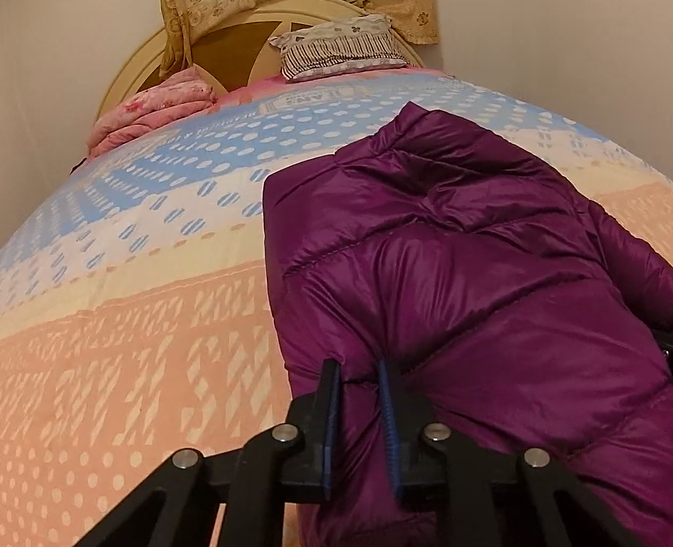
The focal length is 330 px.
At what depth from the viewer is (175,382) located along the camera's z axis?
0.178 metres

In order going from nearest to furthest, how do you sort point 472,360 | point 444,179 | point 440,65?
point 472,360 < point 444,179 < point 440,65

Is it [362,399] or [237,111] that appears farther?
[237,111]

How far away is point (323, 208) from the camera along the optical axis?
0.157 m

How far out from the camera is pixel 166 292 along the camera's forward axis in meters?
0.250

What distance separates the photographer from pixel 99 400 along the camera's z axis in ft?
0.557

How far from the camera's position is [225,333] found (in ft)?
0.671

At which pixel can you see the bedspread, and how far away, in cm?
(86, 343), 21.7 cm

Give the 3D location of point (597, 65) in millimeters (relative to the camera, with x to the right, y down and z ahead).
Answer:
(1133, -948, 878)

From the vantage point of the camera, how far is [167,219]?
35.6 cm

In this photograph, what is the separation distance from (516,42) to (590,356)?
2.118 m

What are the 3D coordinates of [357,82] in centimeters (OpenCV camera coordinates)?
(6.0, -63.4, 95.8)

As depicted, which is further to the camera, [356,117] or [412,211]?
[356,117]

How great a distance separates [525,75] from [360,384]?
6.825 feet

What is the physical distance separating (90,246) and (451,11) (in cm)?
192.1

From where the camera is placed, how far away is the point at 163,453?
13.9 centimetres

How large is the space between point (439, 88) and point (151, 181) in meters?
0.725

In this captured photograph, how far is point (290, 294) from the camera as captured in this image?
0.144 metres
